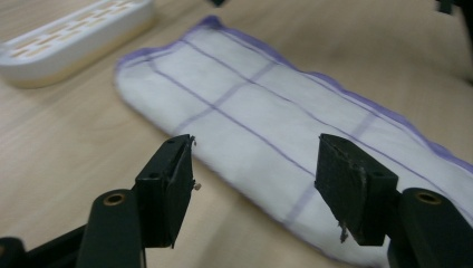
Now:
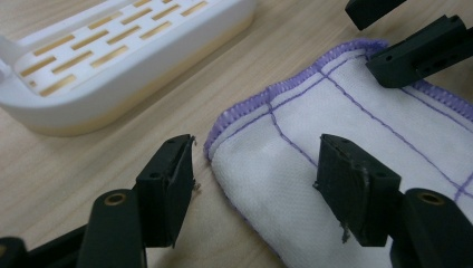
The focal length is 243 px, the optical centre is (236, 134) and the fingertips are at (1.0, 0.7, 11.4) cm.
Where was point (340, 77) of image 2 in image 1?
[197, 42]
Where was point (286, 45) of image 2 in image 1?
[174, 33]
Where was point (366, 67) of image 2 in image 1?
[212, 33]
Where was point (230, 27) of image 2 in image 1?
[135, 24]
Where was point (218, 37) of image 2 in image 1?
[128, 29]
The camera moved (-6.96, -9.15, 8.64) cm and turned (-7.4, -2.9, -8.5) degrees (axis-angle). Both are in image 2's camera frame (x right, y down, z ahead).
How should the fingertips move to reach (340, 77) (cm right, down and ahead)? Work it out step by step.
Same point in image 1: (197, 42)
Lens distortion: small
With the camera's turn undone = (197, 42) rotated by (7.4, 2.9, 8.5) degrees = (225, 1)
Disparity in x = 225 - 340 = -115 px
Pixels from centre = 225 - 236 = -11 px
Depth = (focal length * move right - pixels from centre * move ahead) / disparity = (243 * (-6.96) - (-11) * 8.64) / (-115) = (-1691.28 - (-95.04)) / (-115) = -1596.24 / (-115) = 13.9 cm
Right of the camera = (x - centre x) * depth / focal length = (340 - 236) * 13.9 / 243 = 5.9 cm
Down from the camera = (y - centre y) * depth / focal length = (77 - 134) * 13.9 / 243 = -3.3 cm
Offset = (right, down, depth) - fingertips = (5.9, -3.3, 13.9) - (1.0, 0.7, 11.4) = (4.9, -4.0, 2.5) cm
Is that point where the fingertips would close? no
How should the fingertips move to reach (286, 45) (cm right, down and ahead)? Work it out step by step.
Same point in image 1: (174, 33)
Lens distortion: small
With the camera's turn undone = (174, 33) rotated by (7.4, 2.9, 8.5) degrees = (202, -13)
Disparity in x = 202 - 286 = -84 px
Pixels from centre = 202 - 236 = -34 px
Depth = (focal length * move right - pixels from centre * move ahead) / disparity = (243 * (-6.96) - (-34) * 8.64) / (-84) = (-1691.28 - (-293.76)) / (-84) = -1397.52 / (-84) = 16.6 cm
Right of the camera = (x - centre x) * depth / focal length = (286 - 236) * 16.6 / 243 = 3.4 cm
Down from the camera = (y - centre y) * depth / focal length = (45 - 134) * 16.6 / 243 = -6.1 cm
Offset = (right, down, depth) - fingertips = (3.4, -6.1, 16.6) - (1.0, 0.7, 11.4) = (2.4, -6.8, 5.2) cm
Is that point where the fingertips would close? no
